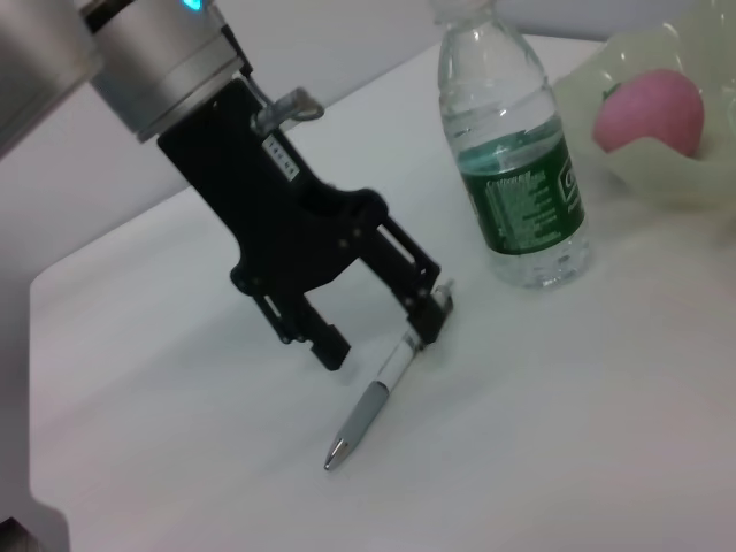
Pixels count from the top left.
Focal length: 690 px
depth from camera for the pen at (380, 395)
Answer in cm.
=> 37
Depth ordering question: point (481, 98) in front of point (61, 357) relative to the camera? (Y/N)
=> Y
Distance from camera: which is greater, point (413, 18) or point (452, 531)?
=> point (413, 18)
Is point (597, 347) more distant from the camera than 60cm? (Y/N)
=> N
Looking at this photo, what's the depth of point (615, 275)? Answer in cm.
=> 39
